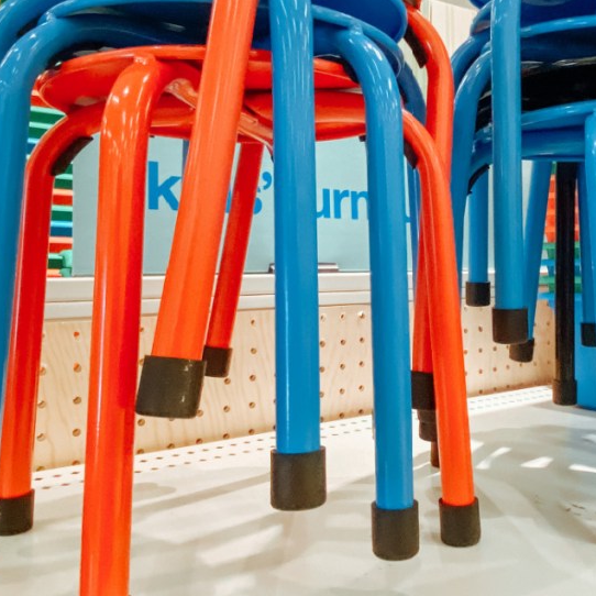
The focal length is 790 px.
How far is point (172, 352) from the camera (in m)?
0.344
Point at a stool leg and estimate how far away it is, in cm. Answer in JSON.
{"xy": [298, 239], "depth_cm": 37.7}
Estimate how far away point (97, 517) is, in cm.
34.6
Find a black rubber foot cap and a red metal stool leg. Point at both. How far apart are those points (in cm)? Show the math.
Black rubber foot cap: pixel (169, 387), depth ~ 33.9 cm
Red metal stool leg: pixel (209, 161), depth ~ 35.9 cm
Offset in the image plane ~ 10.0 cm
Depth offset = 35.9 - 33.9 = 2.0 cm
Straight-line distance = sqrt(offset in the image plane**2 + depth offset**2) = sqrt(10.0**2 + 2.0**2) = 10.2 cm
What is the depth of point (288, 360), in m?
0.369
